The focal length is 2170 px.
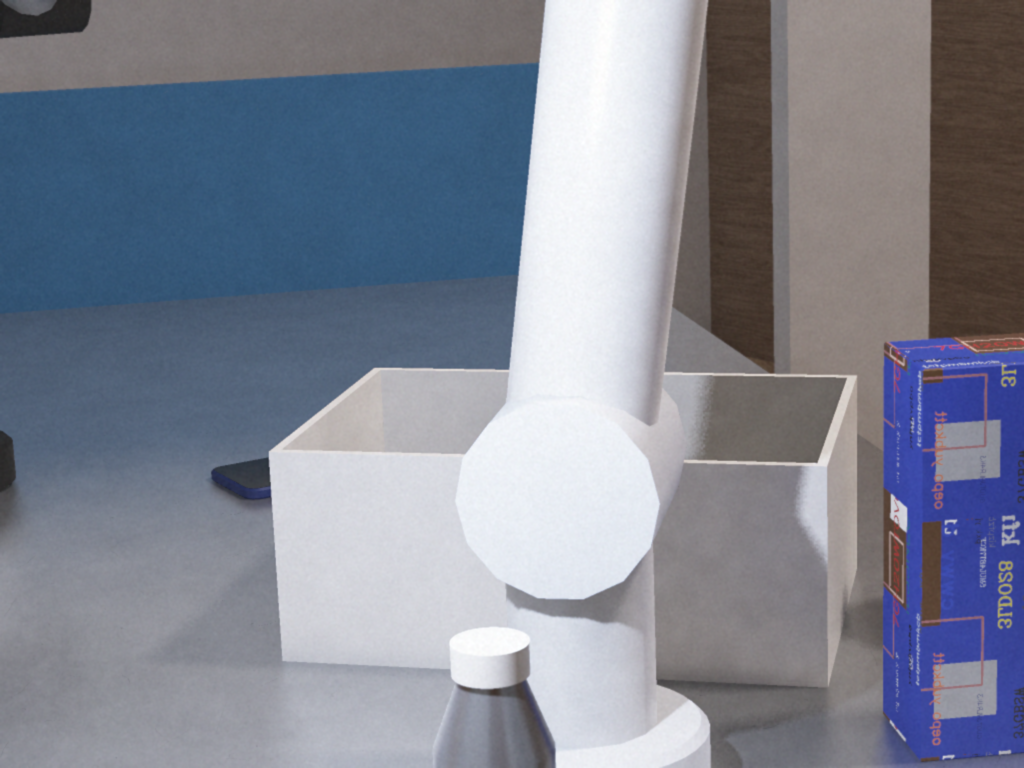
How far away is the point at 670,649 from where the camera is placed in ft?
3.759

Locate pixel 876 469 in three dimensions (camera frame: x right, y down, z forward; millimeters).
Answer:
(257, 60, 1527)

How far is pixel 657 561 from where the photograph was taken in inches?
44.71

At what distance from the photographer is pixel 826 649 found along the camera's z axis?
1.126 meters

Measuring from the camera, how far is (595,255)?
0.922m

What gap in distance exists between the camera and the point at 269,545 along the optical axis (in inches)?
55.41

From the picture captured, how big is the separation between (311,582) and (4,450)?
0.450 m

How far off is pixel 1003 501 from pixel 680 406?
0.335 metres

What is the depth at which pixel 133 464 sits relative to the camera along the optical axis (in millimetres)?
1615

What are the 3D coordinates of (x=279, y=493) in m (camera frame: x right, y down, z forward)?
(-0.126, 0.059, 1.176)

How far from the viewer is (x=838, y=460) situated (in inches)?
46.11

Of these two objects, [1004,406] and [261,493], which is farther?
[261,493]

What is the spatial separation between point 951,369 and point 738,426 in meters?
0.328

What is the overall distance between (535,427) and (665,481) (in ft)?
0.214

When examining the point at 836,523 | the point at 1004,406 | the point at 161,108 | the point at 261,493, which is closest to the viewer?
the point at 1004,406

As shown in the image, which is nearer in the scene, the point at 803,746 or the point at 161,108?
the point at 803,746

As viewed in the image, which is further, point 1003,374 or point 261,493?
point 261,493

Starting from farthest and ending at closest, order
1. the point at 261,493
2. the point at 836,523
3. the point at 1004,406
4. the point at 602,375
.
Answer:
1. the point at 261,493
2. the point at 836,523
3. the point at 1004,406
4. the point at 602,375

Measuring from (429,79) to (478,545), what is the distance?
53.18 inches

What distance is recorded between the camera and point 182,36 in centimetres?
458.0

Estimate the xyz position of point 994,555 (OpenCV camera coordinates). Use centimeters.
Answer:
(22.6, 8.0, 101.4)

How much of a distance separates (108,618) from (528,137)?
1.102m

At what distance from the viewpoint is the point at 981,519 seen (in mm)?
1009
